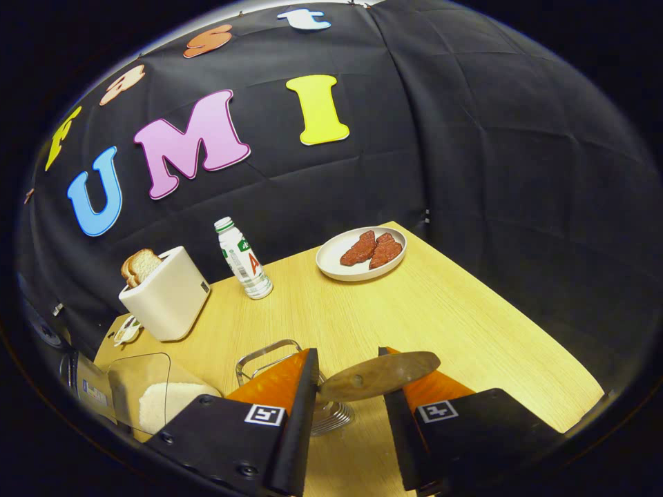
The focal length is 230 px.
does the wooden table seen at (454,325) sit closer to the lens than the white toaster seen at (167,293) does yes
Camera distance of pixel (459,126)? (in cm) 53.1 cm from the camera.
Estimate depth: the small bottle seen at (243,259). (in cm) About 42.5 cm.
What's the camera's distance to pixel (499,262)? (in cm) Somewhere near 61.0 cm.
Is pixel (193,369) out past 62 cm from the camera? no
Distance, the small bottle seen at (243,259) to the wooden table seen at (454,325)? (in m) Just about 0.397 m.
